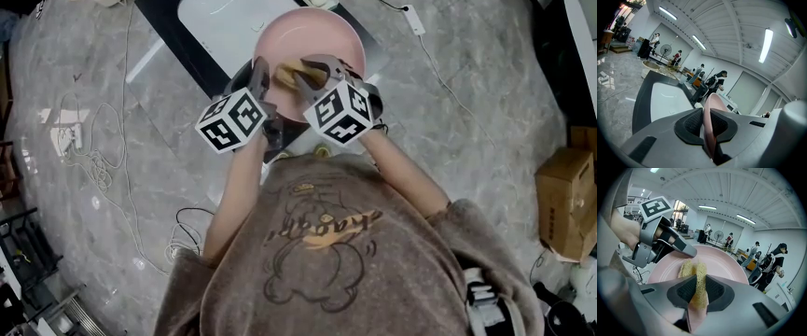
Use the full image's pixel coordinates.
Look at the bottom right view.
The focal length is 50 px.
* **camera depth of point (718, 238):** 3.89 meters
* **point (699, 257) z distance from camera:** 0.16 meters
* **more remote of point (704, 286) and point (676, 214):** point (676, 214)
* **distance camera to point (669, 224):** 0.09 meters
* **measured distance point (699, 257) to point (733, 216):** 4.54 meters
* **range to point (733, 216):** 2.93 meters
